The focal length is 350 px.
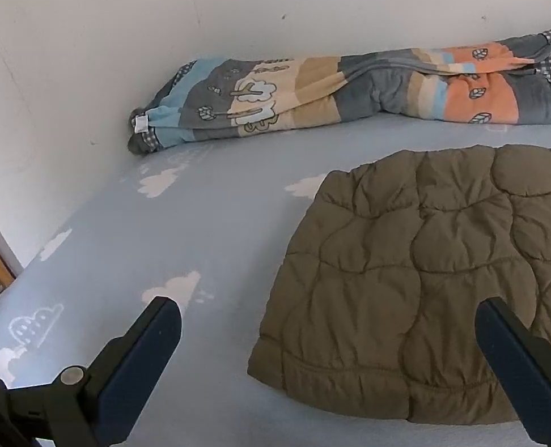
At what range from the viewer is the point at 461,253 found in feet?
0.842

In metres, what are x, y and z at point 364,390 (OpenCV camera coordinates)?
(0.059, 0.120, 0.223)

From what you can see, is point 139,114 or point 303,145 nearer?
point 303,145

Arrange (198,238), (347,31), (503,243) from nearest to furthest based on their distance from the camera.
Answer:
(503,243)
(198,238)
(347,31)

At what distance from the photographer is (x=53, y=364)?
1.348ft

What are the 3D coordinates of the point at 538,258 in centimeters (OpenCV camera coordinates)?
(20.5, 3.2, 21.8)

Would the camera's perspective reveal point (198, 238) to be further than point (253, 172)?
No

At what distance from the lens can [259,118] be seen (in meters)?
0.832

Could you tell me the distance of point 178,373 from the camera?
14.52 inches

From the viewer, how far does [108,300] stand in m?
0.497

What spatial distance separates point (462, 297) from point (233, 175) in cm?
56.2

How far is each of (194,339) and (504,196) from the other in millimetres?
379

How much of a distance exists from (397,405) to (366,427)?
0.063 m

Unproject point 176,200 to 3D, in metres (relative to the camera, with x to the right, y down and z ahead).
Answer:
(-0.203, -0.045, 0.692)

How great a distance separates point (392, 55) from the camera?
0.777 m

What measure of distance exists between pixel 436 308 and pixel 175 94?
915 mm

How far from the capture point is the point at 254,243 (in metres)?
0.522

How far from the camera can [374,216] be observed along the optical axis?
0.346m

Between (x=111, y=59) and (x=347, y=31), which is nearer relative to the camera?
(x=111, y=59)

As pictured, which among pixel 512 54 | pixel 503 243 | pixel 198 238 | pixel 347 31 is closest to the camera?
pixel 503 243

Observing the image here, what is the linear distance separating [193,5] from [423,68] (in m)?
0.956

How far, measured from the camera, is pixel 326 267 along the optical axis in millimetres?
308

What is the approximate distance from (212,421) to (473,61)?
88.4 centimetres
